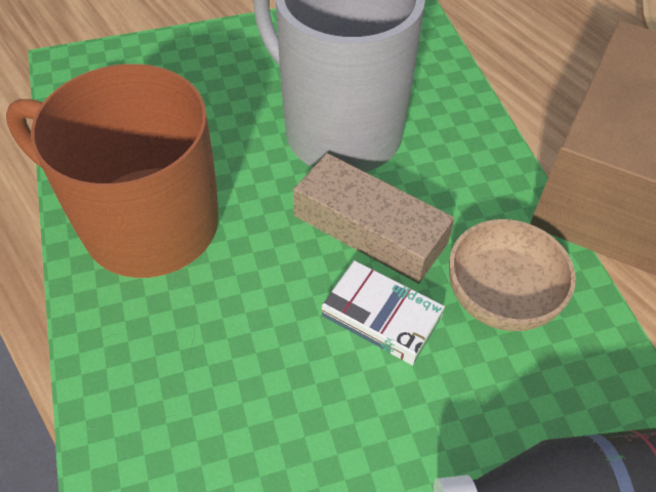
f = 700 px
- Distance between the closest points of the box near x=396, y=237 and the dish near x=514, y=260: 0.8 cm
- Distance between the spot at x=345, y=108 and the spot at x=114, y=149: 13.5 cm
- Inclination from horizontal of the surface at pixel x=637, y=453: 23°
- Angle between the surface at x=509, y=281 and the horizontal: 0°
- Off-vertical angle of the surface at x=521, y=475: 56°
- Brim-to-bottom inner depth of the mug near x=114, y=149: 7.6 cm
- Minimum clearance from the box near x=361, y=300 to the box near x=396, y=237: 1.2 cm
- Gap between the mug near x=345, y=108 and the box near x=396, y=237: 0.5 cm
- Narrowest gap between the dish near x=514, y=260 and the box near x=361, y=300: 0.8 cm
